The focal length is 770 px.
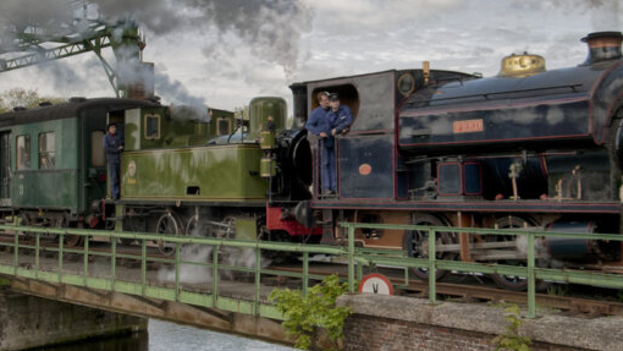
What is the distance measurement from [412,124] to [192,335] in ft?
35.3

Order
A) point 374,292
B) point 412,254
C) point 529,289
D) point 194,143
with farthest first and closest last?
point 194,143, point 412,254, point 374,292, point 529,289

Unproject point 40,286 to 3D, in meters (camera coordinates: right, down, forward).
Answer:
(-5.28, 2.17, 15.06)

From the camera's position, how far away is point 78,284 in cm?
1265

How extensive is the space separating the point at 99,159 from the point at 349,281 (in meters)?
10.1

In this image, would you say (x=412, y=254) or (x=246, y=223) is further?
(x=246, y=223)

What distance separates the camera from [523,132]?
943 centimetres

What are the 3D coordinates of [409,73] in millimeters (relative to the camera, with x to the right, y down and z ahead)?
(1418, -1463, 10985)

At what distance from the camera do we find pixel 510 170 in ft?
32.3

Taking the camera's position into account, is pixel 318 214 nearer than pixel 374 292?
No

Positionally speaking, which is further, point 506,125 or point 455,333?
point 506,125

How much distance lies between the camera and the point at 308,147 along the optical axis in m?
13.0

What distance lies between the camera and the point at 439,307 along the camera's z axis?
748 centimetres

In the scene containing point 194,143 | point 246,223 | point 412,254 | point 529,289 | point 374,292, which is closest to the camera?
point 529,289

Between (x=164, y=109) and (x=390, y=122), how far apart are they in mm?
6246

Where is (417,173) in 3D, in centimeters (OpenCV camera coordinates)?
(148, -4, 1074)

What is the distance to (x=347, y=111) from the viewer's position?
1125 cm

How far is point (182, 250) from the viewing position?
13831 mm

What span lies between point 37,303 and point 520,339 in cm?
1292

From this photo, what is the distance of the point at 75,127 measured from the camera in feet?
54.9

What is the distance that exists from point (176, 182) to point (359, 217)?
14.5 feet

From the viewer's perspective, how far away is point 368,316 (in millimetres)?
8074

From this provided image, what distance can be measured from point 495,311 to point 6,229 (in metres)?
10.8
